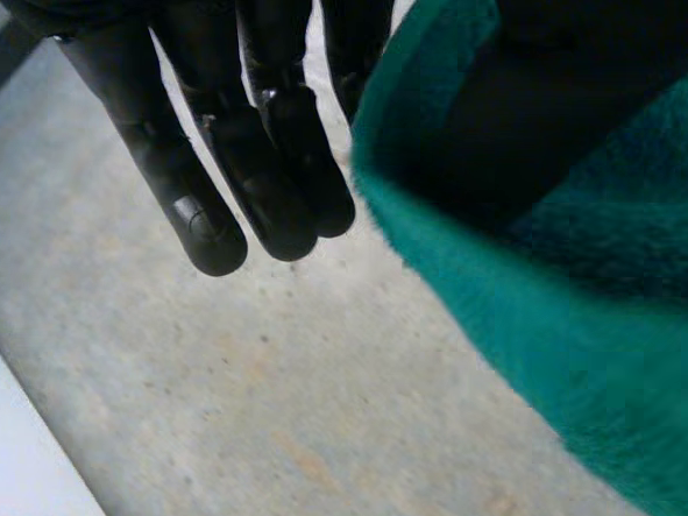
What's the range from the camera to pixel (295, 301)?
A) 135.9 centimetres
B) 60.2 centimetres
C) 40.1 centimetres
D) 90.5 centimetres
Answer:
B
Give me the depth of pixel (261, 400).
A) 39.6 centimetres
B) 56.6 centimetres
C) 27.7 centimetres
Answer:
B
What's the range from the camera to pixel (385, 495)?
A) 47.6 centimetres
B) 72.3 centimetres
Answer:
A
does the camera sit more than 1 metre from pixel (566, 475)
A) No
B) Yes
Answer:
A
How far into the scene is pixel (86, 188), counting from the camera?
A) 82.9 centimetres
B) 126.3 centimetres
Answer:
A
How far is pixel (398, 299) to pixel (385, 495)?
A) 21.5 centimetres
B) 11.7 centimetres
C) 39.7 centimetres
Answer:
A
